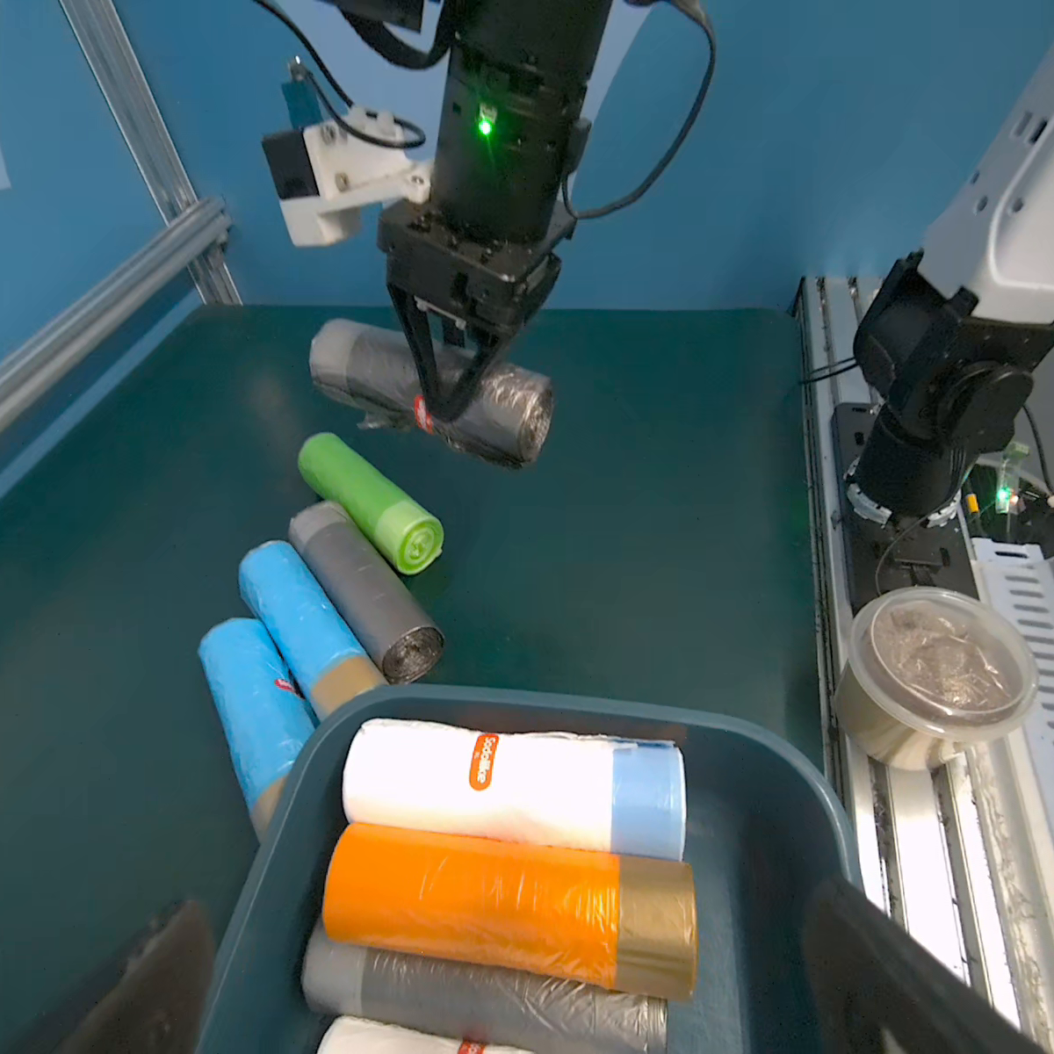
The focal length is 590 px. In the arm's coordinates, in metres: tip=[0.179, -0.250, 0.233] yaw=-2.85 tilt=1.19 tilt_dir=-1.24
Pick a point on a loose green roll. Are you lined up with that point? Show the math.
Loose green roll: at (368, 501)
Where the gripper would land if it went straight down: (546, 1023)
Gap right in the image ≈ -0.114 m
Gap up in the image ≈ 0.291 m
Image right, in the arm's axes = (cos(yaw), sin(yaw)) = (cos(-2.85), sin(-2.85)) = (-0.958, -0.287)
Image up, in the arm's axes = (-sin(yaw), cos(yaw)) = (0.287, -0.958)
Move = gap right × image right + gap up × image up = -0.114 × (-0.958, -0.287) + 0.291 × (0.287, -0.958) = (0.193, -0.246) m
Goal = tip + move = (0.179, -0.250) + (0.193, -0.246) = (0.372, -0.496) m
Length of the move = √(0.193² + (-0.246)²) = 0.313 m
Lined up (within 0.02 m)? 0.313 ≥ 0.02, so no
